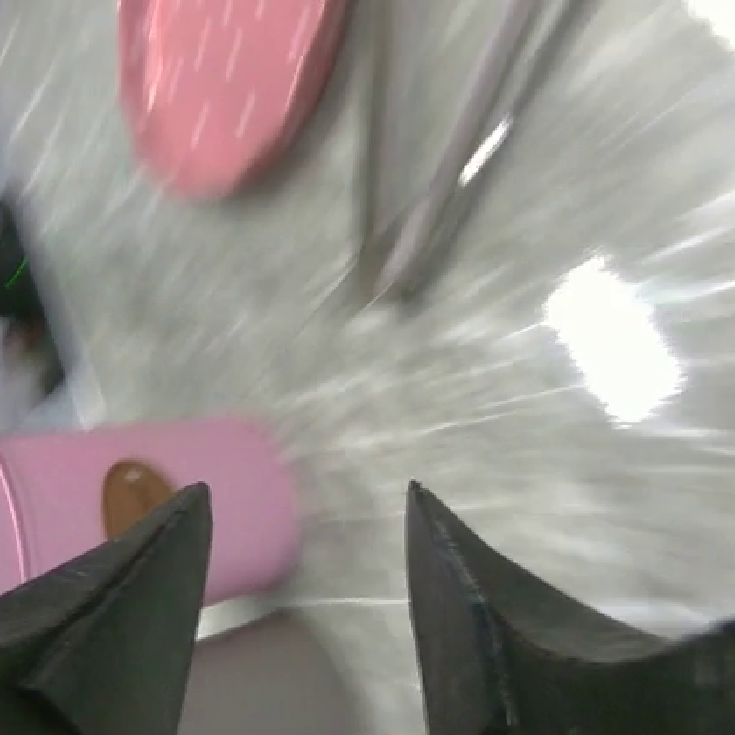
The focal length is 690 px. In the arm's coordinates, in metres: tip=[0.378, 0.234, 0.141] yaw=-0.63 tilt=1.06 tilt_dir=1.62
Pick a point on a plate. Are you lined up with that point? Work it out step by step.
Plate: pixel (230, 79)
Going straight down, the gripper lands at: (608, 438)
Gap right in the picture ≈ -0.208 m
Gap up in the picture ≈ 0.168 m
Picture right, in the arm's axes = (cos(yaw), sin(yaw)) = (cos(-0.63), sin(-0.63)) = (0.808, -0.589)
Picture up, in the arm's axes = (-sin(yaw), cos(yaw)) = (0.589, 0.808)
Move = gap right × picture right + gap up × picture up = -0.208 × (0.808, -0.589) + 0.168 × (0.589, 0.808) = (-0.069, 0.258) m
Target = tip + move = (0.378, 0.234) + (-0.069, 0.258) = (0.309, 0.492) m
Length of the move = √((-0.069)² + 0.258²) = 0.267 m
Lined up (within 0.02 m)? 0.267 ≥ 0.02, so no
